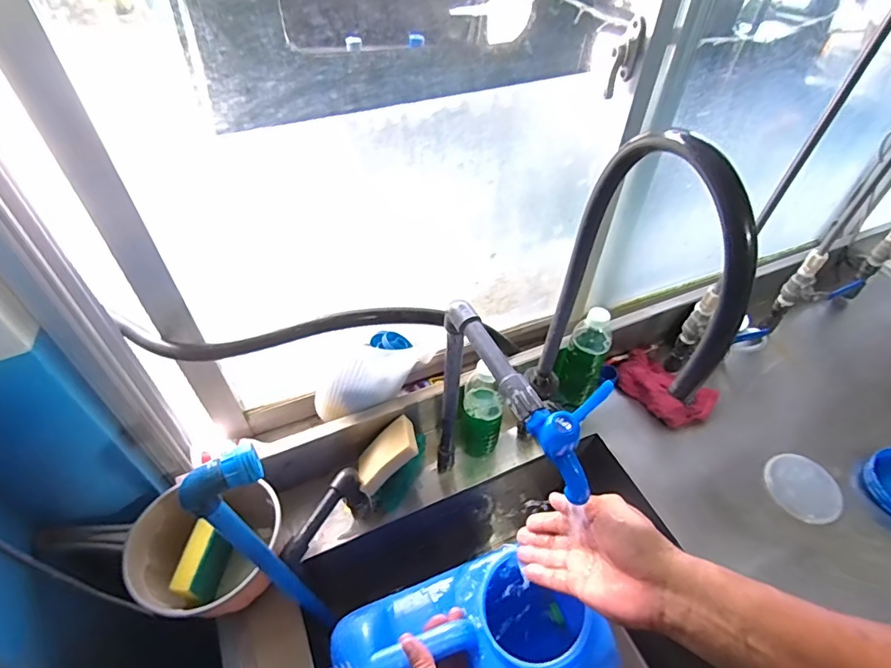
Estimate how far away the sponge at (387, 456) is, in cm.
70.8
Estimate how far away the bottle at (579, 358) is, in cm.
78.5
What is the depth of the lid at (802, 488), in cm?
75.4
